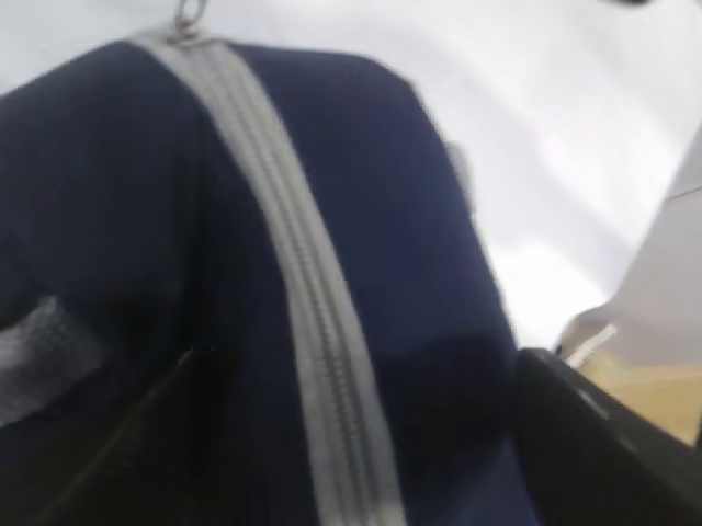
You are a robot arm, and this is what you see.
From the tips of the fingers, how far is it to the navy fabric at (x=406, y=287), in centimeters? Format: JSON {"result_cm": 2.8}
